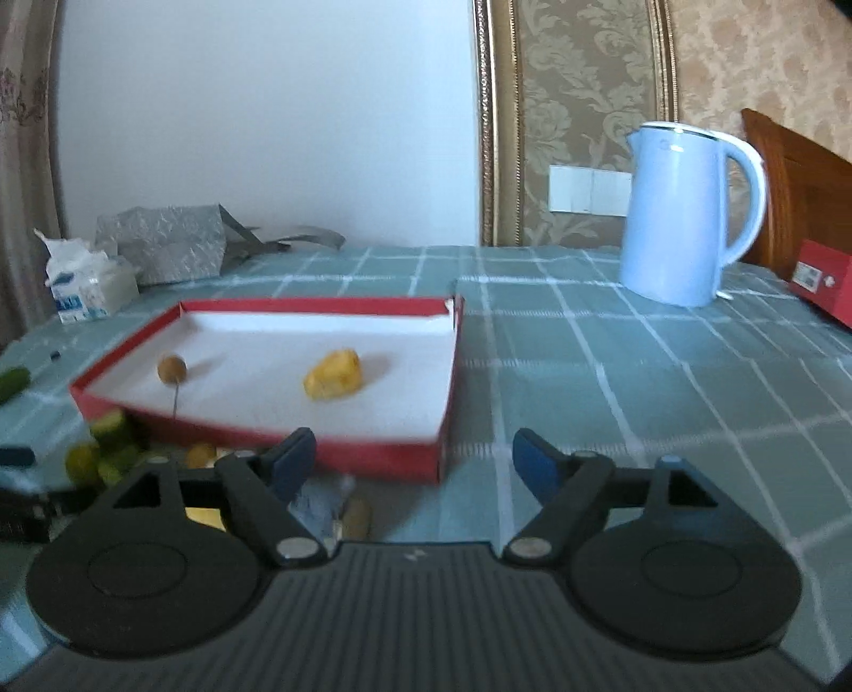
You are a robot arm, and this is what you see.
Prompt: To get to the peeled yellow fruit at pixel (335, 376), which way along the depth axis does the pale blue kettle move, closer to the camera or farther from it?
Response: closer

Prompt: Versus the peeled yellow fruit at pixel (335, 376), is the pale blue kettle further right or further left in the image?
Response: right

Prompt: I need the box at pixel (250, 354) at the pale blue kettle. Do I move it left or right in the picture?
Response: right

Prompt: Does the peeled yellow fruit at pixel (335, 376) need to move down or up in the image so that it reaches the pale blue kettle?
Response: up

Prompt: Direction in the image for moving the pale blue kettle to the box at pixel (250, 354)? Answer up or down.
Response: down

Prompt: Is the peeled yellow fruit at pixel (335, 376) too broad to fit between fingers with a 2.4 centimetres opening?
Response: Yep

